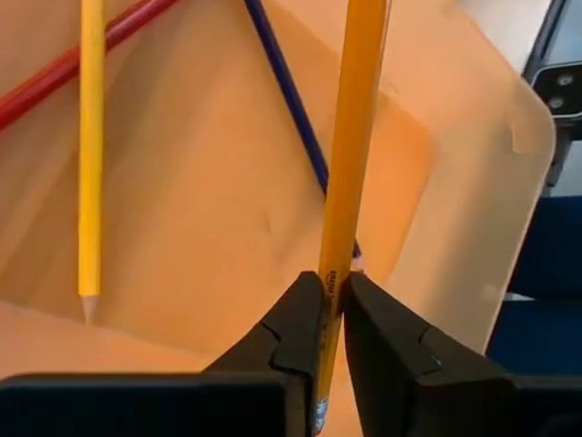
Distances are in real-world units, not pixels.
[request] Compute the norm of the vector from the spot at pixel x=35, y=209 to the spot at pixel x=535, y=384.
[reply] 0.162 meters.
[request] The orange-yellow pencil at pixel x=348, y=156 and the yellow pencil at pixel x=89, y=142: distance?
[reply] 0.109 meters.
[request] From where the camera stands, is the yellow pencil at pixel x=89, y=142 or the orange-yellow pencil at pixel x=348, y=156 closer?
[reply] The orange-yellow pencil.
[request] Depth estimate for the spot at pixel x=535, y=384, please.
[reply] 0.035 meters.
